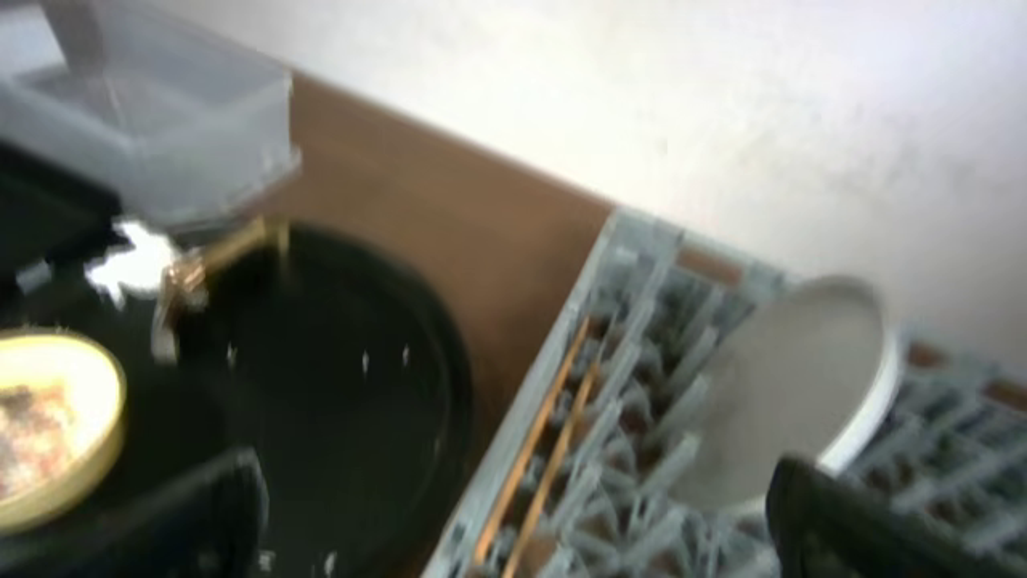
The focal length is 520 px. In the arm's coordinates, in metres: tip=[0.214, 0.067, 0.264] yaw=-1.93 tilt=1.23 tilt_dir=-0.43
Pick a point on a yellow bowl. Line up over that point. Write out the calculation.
Yellow bowl: at (44, 355)
Spot straight below the gripper: below the image
Error right in the image ≈ -0.275 m
Error up in the image ≈ 0.171 m
Image right, in the arm's axes = (cos(yaw), sin(yaw)) = (cos(-1.93), sin(-1.93)) = (-0.352, -0.936)
Image up, in the arm's axes = (-sin(yaw), cos(yaw)) = (0.936, -0.352)
Move = error right · image right + error up · image up = -0.275 · (-0.352, -0.936) + 0.171 · (0.936, -0.352) = (0.257, 0.197) m
Goal = tip + move = (0.214, 0.067) + (0.257, 0.197) = (0.471, 0.264) m
Length of the move = √(0.257² + 0.197²) = 0.324 m
Lined up already (within 0.02 m)? 0.324 ≥ 0.02, so no
